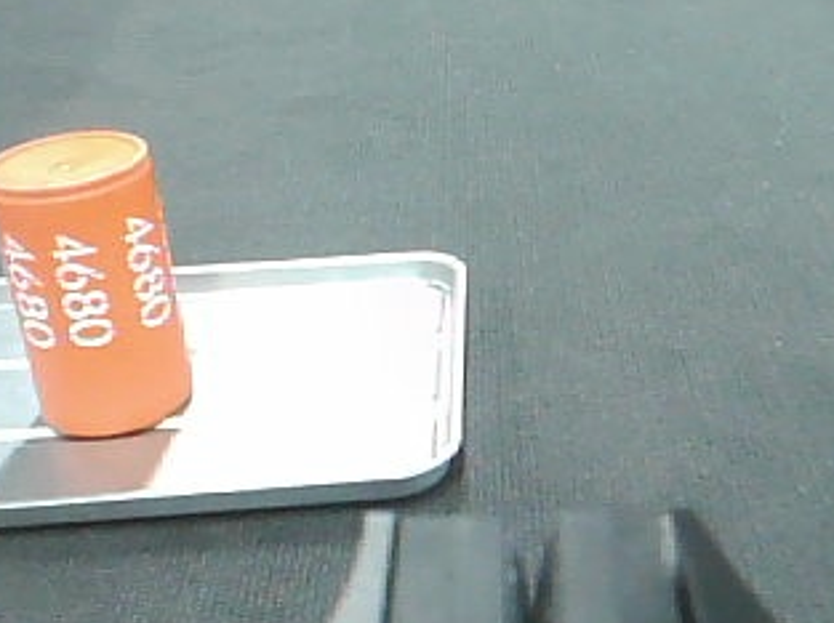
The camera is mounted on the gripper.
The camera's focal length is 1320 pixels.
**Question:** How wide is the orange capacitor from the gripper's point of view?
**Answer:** 1.7 in

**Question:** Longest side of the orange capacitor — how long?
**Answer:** 3.6 in

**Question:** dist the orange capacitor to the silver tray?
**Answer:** 3.2 in

